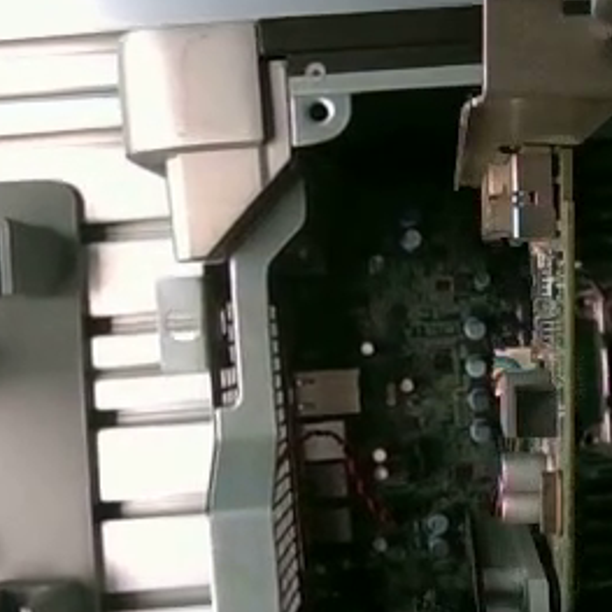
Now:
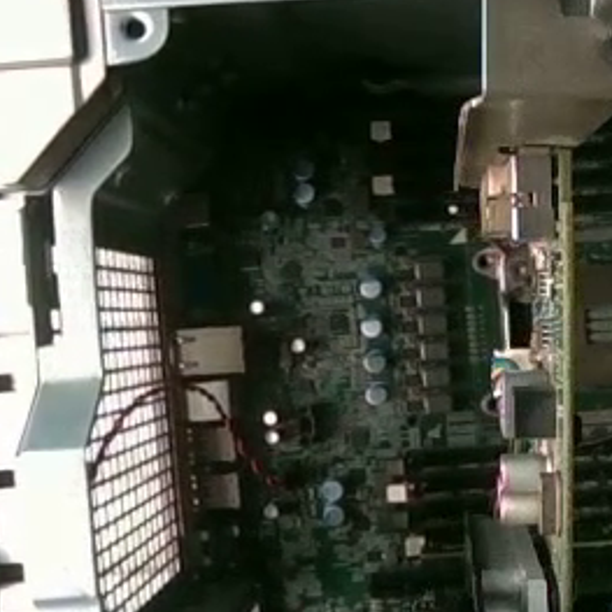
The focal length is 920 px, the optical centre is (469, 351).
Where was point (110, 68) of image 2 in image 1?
[294, 149]
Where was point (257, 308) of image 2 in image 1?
[367, 349]
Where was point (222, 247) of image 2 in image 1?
[332, 291]
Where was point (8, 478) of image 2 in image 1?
[115, 509]
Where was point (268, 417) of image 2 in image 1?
[378, 454]
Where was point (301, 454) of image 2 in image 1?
[406, 489]
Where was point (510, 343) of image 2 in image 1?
[608, 381]
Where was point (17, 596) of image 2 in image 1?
out of view
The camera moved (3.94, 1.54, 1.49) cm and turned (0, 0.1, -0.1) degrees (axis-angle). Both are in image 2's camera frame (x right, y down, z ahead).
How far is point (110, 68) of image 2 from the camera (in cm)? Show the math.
Same point in image 1: (294, 149)
Lens distortion: small
Corrected for the turn = (294, 149) rotated by (0, -0.1, 0.1) degrees = (293, 149)
Disparity in x = 293 - 110 = 183 px
Pixels from centre = 293 - 469 = -176 px
Depth = (focal length * move right - pixels from centre * move ahead) / disparity = (920 * 3.94 - (-176) * 1.49) / 183 = (3624.8 - (-262.24)) / 183 = 3887.04 / 183 = 21.2 cm
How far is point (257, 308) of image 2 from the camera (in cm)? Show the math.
Same point in image 1: (367, 349)
Lens distortion: small
Corrected for the turn = (367, 349) rotated by (0, -0.1, 0.1) degrees = (365, 349)
Disparity in x = 365 - 257 = 108 px
Pixels from centre = 365 - 469 = -104 px
Depth = (focal length * move right - pixels from centre * move ahead) / disparity = (920 * 3.94 - (-104) * 1.49) / 108 = (3624.8 - (-154.96)) / 108 = 3779.76 / 108 = 35.0 cm
